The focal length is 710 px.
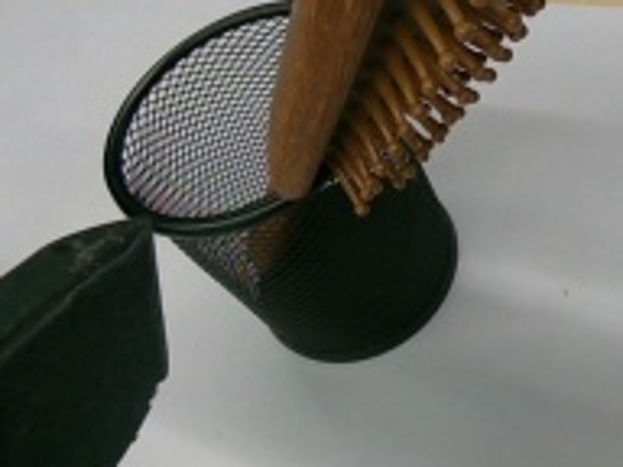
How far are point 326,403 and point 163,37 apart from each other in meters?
0.27

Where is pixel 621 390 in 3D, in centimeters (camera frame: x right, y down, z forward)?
(9.9, 5.1, 21.5)

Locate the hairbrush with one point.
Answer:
(394, 4)

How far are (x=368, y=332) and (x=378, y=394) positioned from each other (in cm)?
2.2

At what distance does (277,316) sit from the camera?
0.24m

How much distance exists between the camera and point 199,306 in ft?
1.01

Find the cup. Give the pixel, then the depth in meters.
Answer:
(306, 231), 0.202 meters

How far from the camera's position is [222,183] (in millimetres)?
254

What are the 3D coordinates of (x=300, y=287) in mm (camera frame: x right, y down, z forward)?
(-2, 16, 223)

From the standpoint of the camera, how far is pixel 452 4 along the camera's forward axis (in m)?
0.10

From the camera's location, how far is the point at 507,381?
0.23 metres

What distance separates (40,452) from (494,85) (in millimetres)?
273

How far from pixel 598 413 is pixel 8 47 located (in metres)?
0.45

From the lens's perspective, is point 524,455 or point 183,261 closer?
point 524,455

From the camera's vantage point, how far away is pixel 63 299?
0.07 meters

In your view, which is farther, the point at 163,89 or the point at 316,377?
the point at 316,377

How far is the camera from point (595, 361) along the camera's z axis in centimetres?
22.3

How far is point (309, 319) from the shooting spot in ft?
0.79

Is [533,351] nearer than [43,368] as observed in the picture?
No
